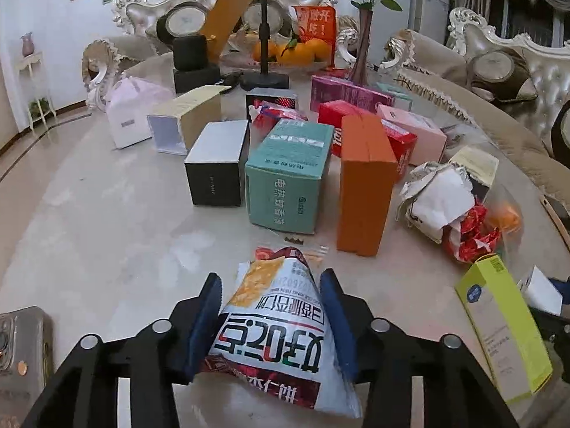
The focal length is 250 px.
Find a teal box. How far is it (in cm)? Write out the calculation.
Position in the image: (289, 181)
Opposite edges: (245, 166), (322, 181)
Span in pixels = sqrt((322 - 245)^2 + (181 - 166)^2) = 78 px
Physical span: about 4.6 cm
Depth = focal length * physical span / span in pixels = 250 * 4.6 / 78 = 14.7 cm
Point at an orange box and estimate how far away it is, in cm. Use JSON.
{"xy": [365, 194], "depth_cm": 12.6}
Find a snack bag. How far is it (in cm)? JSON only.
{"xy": [279, 334], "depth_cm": 8.3}
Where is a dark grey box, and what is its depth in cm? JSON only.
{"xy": [215, 169], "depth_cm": 17.0}
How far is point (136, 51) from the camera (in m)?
1.190
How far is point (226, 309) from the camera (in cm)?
9.9
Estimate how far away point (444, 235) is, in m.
0.149
